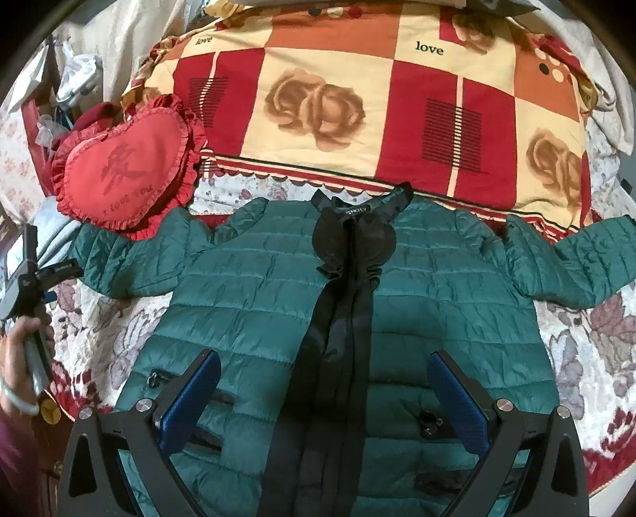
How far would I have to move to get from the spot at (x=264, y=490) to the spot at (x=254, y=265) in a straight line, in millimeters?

243 mm.

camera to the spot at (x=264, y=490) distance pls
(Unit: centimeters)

12.4 cm.

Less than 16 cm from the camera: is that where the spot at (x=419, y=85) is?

No.

